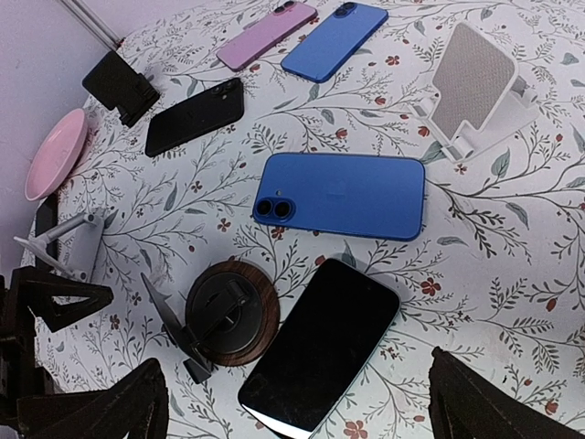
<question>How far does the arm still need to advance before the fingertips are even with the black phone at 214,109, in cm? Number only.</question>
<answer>31.0</answer>
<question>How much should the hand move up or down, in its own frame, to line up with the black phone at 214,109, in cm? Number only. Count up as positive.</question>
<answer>5.5</answer>
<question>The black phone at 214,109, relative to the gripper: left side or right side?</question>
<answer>left</answer>
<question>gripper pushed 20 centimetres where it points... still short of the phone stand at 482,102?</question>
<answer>No.</answer>
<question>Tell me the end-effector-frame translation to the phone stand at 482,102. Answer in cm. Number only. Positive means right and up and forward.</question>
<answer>(13.5, 8.3, 14.0)</answer>
